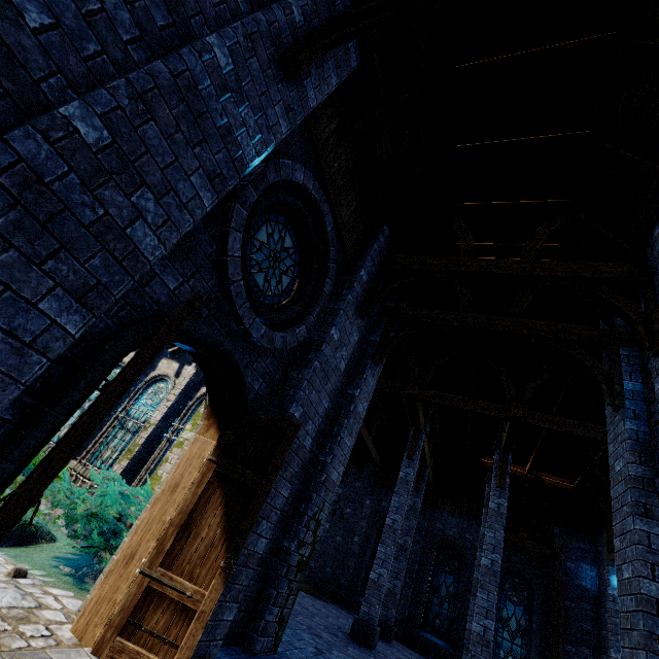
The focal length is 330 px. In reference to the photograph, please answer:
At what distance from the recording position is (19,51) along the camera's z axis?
6.44ft

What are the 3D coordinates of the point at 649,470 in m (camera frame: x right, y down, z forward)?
(4.70, 2.06, 4.84)

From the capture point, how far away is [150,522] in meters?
3.65

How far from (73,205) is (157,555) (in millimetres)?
3336

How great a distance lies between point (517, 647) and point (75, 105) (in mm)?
21487

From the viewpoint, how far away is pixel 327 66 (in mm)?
4332

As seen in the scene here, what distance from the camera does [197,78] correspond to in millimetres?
2693

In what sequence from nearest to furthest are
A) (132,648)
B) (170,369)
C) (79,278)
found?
(79,278) < (132,648) < (170,369)

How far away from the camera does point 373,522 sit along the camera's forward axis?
1825 cm

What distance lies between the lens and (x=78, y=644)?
9.99ft

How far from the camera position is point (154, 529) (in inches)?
141

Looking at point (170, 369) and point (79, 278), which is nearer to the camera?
point (79, 278)

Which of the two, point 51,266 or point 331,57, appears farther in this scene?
point 331,57

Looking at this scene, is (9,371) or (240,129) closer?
(9,371)

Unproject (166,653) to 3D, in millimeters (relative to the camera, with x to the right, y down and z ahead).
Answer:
(-1510, 2996, 3049)

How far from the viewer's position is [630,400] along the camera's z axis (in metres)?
5.50

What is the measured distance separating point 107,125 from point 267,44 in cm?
209

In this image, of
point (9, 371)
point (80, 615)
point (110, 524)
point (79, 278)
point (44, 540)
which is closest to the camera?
point (9, 371)

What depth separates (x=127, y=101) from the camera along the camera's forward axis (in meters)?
2.25

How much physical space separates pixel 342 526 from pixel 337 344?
16.8 m

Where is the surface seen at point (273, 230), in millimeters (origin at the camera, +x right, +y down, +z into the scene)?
(-808, -1431, 4746)

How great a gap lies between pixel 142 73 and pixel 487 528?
13.1 meters

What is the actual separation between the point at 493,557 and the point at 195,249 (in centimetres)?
1194
